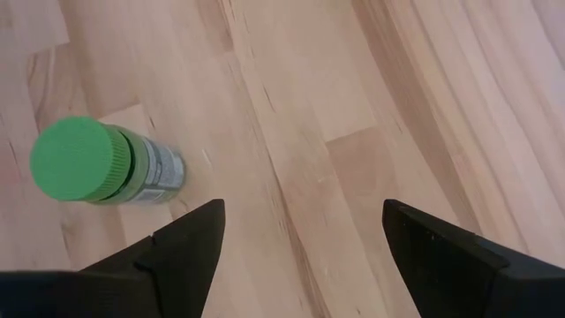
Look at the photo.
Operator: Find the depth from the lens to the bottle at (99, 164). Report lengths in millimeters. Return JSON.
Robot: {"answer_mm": 140}
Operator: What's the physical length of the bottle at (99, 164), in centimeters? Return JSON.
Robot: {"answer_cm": 9.8}
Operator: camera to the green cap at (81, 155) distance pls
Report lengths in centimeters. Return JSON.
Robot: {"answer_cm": 13.9}
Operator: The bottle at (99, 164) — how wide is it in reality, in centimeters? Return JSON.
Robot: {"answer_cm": 4.3}
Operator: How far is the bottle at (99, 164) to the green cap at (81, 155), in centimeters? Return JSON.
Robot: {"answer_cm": 1.0}
